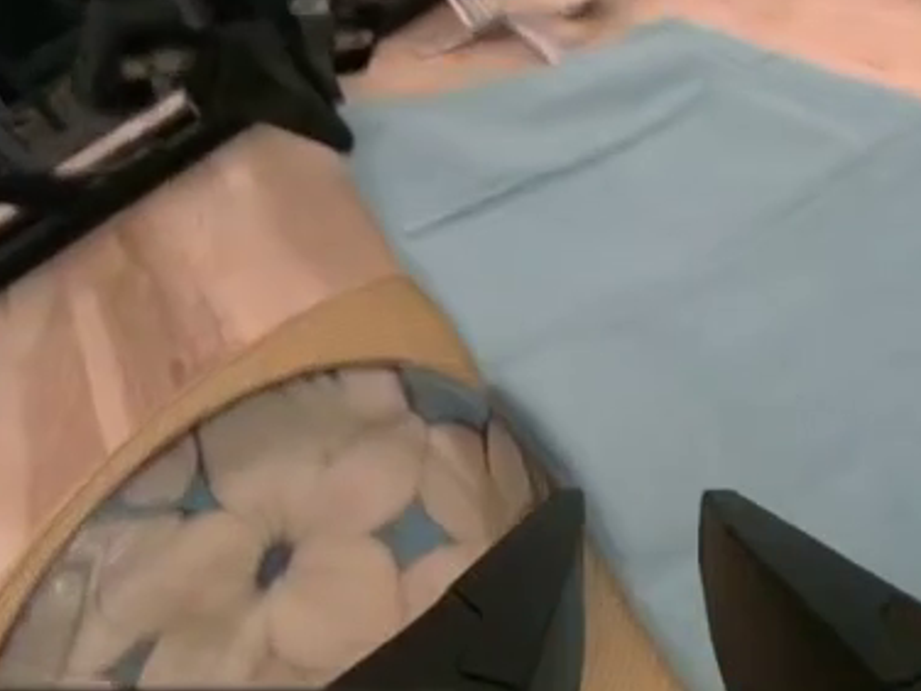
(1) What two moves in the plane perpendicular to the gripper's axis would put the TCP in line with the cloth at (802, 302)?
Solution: The in-plane displacement from the gripper axis to the cloth at (802, 302) amounts to 0.079 meters to the right and 0.021 meters down.
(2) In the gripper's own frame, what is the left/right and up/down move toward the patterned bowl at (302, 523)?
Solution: It needs 0.110 meters to the left and 0.097 meters down.
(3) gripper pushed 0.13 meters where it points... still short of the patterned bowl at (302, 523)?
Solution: Yep.
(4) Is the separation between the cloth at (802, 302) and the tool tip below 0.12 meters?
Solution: Nope.
